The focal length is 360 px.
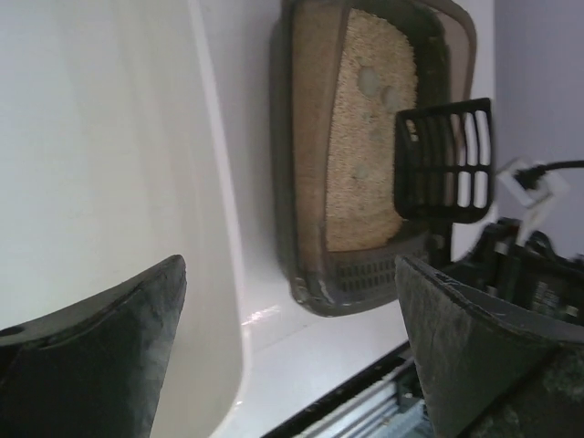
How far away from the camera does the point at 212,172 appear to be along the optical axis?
27.0 cm

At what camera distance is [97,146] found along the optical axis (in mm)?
291

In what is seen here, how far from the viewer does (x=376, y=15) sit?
414 millimetres

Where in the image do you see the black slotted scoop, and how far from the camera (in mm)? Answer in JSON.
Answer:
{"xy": [445, 160], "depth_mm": 377}

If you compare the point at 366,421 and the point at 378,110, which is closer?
the point at 378,110

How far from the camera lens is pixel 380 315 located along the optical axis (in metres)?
0.531

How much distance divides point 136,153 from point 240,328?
176 mm

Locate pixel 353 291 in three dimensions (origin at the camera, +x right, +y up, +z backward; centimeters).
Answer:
(6.4, -7.8, -38.6)

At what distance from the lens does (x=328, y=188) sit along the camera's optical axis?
16.21 inches

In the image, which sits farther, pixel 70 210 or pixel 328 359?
pixel 328 359

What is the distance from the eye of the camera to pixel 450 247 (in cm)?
47.3

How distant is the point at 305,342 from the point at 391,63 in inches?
14.57

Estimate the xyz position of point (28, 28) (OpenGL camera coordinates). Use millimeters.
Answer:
(-195, 140, -258)

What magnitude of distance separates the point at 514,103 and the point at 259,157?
597mm

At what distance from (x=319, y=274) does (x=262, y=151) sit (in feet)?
0.477

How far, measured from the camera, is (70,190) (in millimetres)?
284

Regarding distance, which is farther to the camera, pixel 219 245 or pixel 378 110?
pixel 378 110

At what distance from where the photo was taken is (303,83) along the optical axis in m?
0.313
